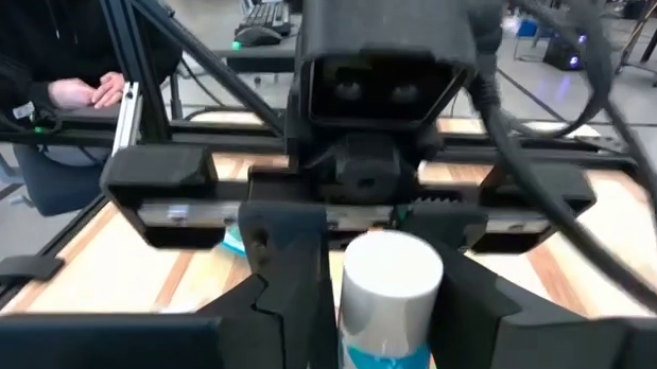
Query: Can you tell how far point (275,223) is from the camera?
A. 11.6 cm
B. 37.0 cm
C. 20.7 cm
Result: A. 11.6 cm
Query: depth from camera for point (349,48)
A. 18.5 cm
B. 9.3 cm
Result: B. 9.3 cm
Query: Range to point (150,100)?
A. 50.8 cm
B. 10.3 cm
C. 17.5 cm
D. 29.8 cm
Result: A. 50.8 cm
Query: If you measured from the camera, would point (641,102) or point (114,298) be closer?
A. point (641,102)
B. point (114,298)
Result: B. point (114,298)
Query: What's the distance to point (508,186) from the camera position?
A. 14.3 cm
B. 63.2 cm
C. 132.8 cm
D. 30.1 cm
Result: A. 14.3 cm
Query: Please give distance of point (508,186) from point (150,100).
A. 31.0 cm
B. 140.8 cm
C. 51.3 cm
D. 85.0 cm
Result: C. 51.3 cm
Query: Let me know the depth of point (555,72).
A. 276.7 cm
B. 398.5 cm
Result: B. 398.5 cm
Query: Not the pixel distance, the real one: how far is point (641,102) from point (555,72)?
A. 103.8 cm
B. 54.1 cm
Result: A. 103.8 cm
